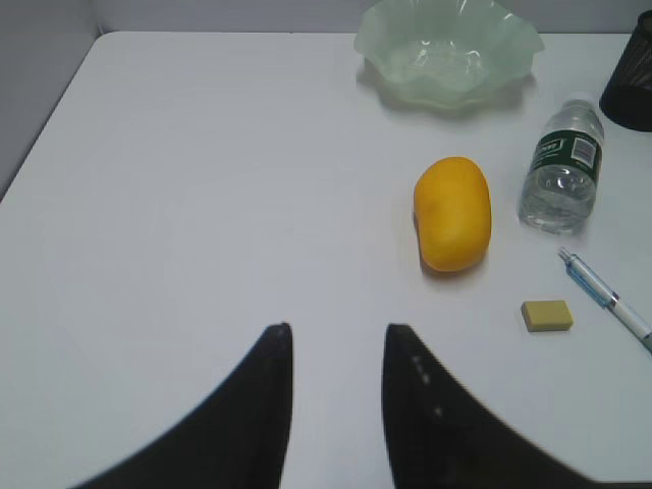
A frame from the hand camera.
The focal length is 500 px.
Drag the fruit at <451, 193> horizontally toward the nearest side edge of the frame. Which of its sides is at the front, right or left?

Right

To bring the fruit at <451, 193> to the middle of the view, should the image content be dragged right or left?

Left

